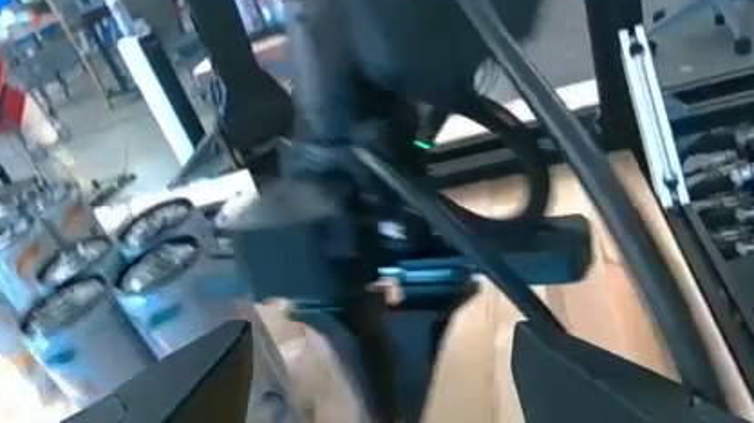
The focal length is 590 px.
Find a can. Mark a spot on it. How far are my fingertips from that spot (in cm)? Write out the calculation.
Where the fingertips would meet: pixel (392, 349), depth ≈ 11.0 cm
Can: pixel (87, 344), depth ≈ 29.9 cm
Ahead = object depth - fingertip depth = 29.9 - 11.0 = 18.9 cm
Right of the fingertips ≈ -13.9 cm
Down from the fingertips ≈ 3.1 cm
Total distance = sqrt(ahead^2 + right^2 + down^2) = sqrt(18.9^2 + (-13.9)^2 + 3.1^2) = 23.7 cm
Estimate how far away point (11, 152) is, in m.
4.472
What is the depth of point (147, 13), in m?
2.474
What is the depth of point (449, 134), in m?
0.648
